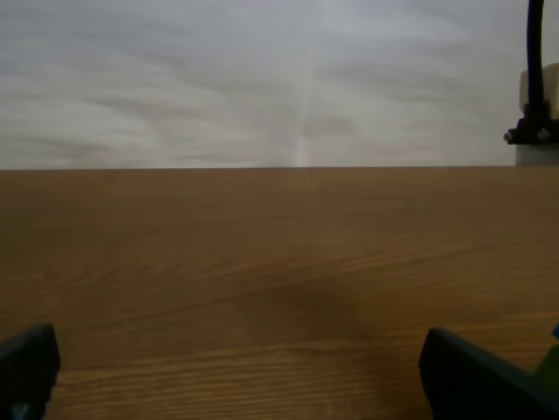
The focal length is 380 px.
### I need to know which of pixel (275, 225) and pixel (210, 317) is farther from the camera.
Pixel (275, 225)

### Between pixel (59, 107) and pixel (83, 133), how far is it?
4.8 centimeters

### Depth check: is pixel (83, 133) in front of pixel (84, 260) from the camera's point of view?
Nope

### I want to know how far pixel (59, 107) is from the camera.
52.0 centimeters

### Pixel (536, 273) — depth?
48.6 centimeters

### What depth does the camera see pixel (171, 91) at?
56.0 centimeters

